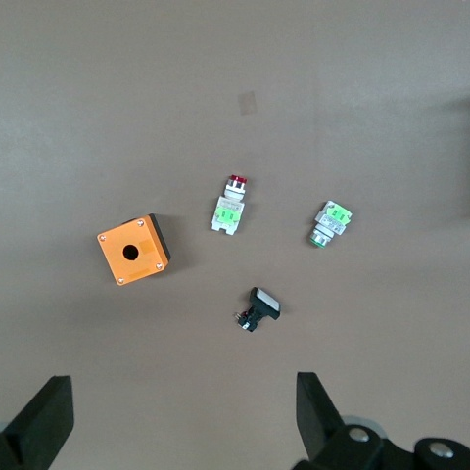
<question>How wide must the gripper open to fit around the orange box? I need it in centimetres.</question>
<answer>8.1</answer>
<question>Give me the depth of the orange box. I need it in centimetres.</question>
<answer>52.1</answer>
